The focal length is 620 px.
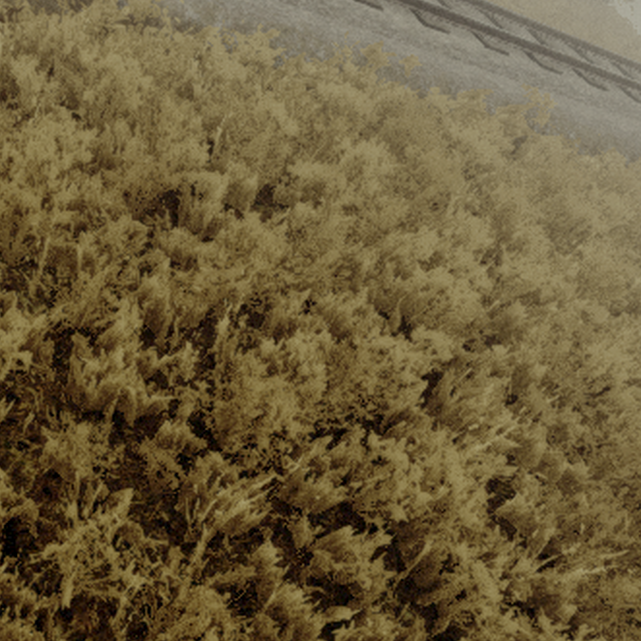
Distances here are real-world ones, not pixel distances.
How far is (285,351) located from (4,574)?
2.23 meters

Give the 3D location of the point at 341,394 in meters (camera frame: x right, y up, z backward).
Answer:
(0.11, -0.49, -4.33)

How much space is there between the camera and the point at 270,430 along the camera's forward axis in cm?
343

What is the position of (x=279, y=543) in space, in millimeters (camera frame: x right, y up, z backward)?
(-255, -1260, -3594)

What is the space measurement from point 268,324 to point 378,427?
108cm

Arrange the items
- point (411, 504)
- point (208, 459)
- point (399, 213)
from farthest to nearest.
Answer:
point (399, 213) → point (411, 504) → point (208, 459)

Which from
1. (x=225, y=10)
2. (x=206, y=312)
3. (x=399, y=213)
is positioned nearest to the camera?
(x=206, y=312)

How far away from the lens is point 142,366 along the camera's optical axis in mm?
3659

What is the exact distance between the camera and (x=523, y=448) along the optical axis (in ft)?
16.9

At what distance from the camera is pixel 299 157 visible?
6259 mm

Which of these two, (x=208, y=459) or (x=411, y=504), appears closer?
(x=208, y=459)

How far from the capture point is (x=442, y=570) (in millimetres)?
4107

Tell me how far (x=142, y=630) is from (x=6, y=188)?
2484 mm

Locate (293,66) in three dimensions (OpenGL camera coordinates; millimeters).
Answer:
(-336, 2885, -6984)

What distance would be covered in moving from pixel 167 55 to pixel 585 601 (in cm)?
583

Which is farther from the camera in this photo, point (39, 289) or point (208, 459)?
point (39, 289)

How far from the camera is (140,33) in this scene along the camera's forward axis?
21.0 feet

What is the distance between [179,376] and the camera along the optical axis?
13.0 feet

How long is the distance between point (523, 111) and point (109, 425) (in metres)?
9.03

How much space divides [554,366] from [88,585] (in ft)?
14.4

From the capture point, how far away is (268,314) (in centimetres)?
449

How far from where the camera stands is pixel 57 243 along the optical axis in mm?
3694

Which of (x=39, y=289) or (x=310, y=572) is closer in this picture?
(x=310, y=572)
